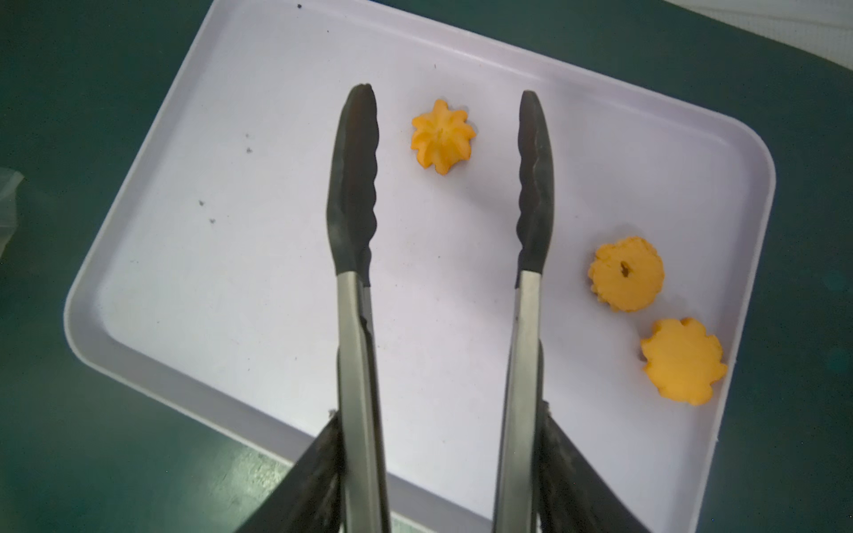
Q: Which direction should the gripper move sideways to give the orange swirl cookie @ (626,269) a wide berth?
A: Left.
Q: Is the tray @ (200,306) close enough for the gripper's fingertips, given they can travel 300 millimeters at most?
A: Yes.
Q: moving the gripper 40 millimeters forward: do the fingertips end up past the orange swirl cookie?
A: No.
